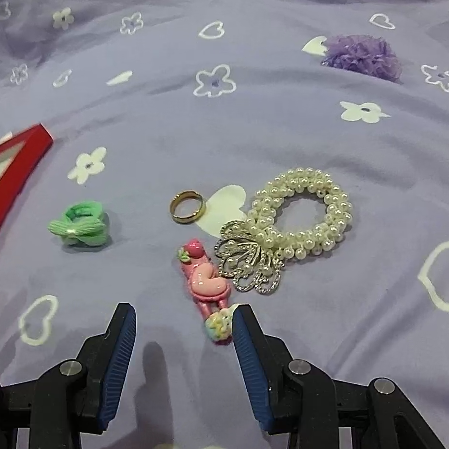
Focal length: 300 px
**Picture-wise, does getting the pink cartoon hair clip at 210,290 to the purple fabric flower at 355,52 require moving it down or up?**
up

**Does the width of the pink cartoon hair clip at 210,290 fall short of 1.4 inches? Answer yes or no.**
yes

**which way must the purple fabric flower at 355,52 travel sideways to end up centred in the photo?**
left

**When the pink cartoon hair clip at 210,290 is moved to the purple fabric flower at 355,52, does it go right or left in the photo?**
right

